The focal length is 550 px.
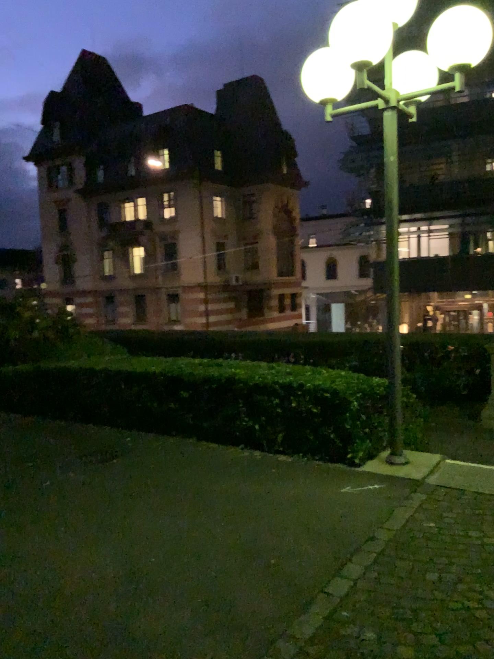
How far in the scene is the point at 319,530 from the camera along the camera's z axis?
3.66 meters

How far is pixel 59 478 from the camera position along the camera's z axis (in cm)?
492

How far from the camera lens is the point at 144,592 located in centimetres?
297

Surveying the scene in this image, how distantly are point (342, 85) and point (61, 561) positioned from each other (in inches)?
158

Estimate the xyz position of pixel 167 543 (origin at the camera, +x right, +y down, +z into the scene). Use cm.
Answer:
(-51, 143, 356)

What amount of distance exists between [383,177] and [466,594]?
11.1 feet

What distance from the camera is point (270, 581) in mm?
3027

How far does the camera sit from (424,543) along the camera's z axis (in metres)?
3.45

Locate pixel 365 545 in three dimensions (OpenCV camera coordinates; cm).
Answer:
(74, 139, 342)

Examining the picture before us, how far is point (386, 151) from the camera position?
4.91m

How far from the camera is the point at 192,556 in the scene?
3.37 metres

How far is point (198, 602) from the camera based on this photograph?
2.85 m

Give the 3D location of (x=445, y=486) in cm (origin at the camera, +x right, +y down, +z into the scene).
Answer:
(159, 131, 439)

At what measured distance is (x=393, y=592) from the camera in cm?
290
